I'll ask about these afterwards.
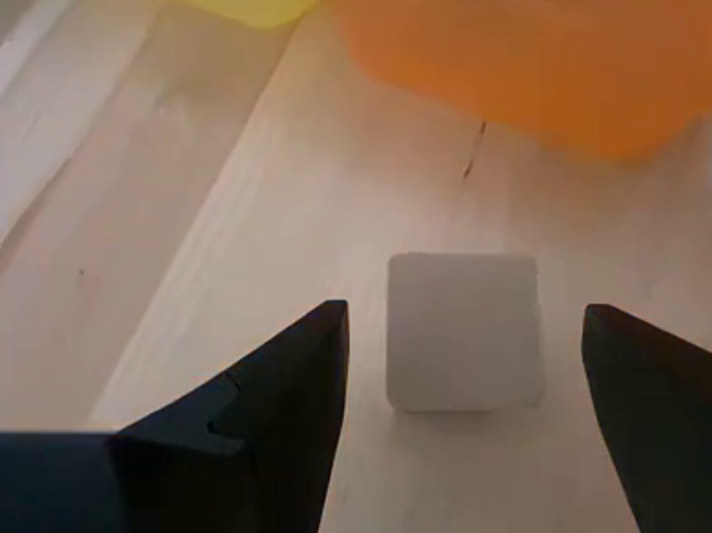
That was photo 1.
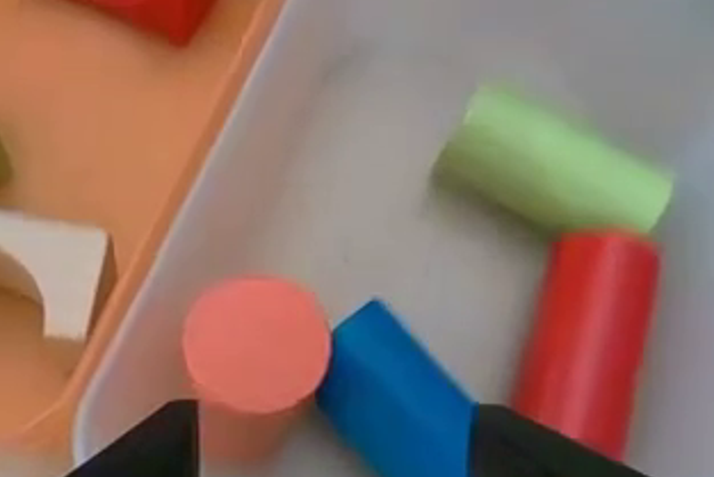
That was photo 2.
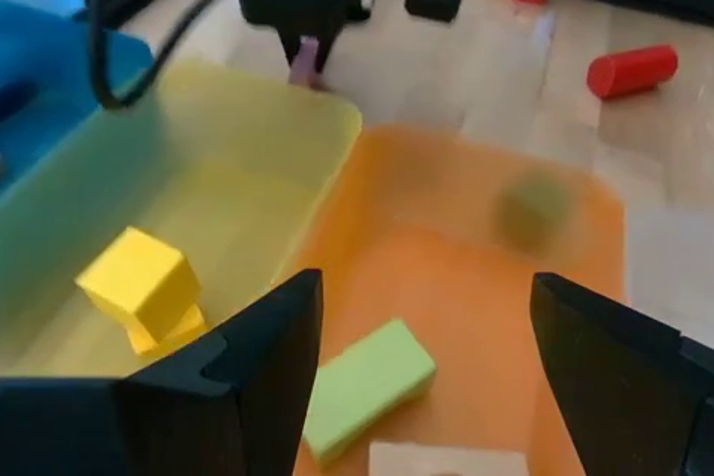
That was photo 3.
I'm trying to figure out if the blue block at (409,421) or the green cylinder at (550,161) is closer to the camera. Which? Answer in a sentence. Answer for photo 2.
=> It looks like the blue block is nearer.
